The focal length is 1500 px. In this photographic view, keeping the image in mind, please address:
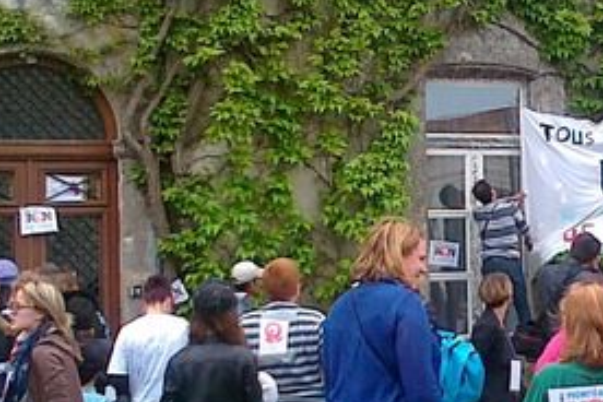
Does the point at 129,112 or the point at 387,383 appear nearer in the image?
the point at 387,383

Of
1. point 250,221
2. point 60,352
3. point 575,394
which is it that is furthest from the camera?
point 250,221

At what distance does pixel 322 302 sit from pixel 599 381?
7718 millimetres

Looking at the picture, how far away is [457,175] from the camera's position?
1448cm

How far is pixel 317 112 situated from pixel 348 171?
1.96 feet

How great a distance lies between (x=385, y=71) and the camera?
13.9 metres

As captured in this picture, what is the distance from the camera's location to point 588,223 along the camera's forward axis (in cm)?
1397

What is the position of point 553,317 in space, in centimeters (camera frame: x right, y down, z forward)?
(174, 81, 1030)

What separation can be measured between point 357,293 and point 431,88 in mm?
8394

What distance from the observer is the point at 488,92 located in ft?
48.0

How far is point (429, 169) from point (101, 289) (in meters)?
3.31

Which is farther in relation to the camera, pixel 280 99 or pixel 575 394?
pixel 280 99

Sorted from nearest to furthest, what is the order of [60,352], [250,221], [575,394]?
[575,394] < [60,352] < [250,221]

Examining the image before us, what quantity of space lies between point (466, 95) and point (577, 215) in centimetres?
164

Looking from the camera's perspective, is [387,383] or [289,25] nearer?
[387,383]

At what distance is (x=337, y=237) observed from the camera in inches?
537

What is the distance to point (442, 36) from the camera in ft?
46.1

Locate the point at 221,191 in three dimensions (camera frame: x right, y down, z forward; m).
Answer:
(-0.69, -0.09, 13.17)

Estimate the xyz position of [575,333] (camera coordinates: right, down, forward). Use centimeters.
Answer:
(109, 53, 594)

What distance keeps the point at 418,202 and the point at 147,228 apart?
2.60 metres

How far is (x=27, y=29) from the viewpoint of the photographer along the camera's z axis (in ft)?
42.3

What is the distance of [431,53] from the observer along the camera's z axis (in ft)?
46.1

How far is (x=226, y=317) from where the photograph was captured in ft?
23.7
